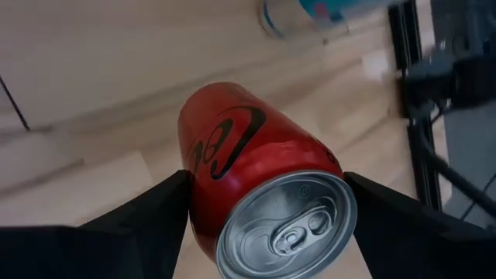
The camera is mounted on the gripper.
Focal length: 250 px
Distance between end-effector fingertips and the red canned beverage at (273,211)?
24 millimeters
